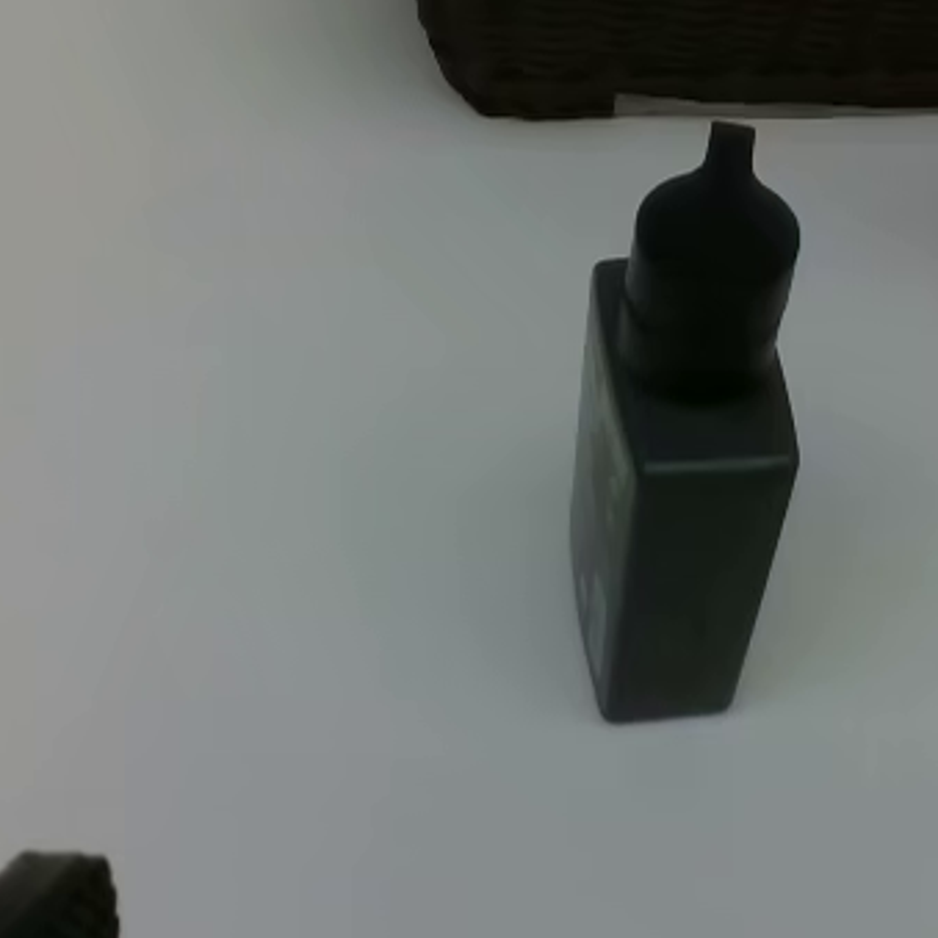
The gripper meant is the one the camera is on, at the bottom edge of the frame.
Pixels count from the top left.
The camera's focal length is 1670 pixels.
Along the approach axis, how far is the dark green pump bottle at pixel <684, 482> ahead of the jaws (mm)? Close to 202 millimetres.
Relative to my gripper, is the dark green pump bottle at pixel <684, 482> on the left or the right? Confirmed: right.
